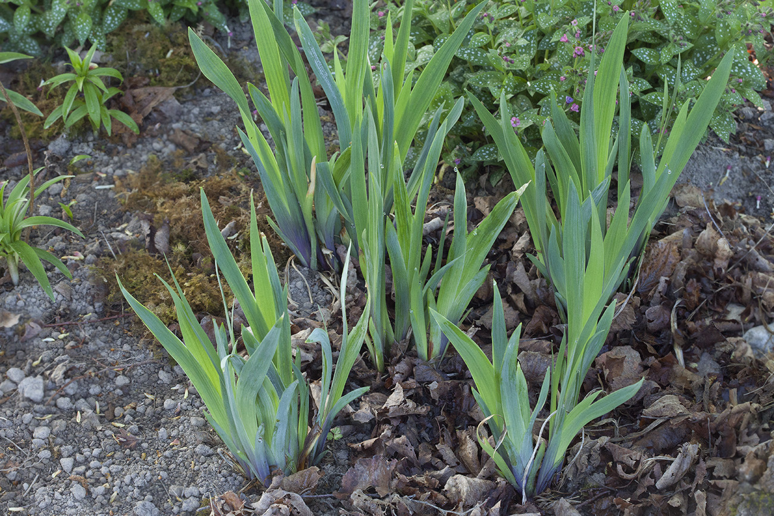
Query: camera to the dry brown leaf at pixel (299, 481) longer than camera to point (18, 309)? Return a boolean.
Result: False
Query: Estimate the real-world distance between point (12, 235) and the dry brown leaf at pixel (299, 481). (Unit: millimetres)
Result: 498 millimetres
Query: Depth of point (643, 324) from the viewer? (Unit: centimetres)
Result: 99.3 centimetres
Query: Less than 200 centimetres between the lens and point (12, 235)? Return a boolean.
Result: True
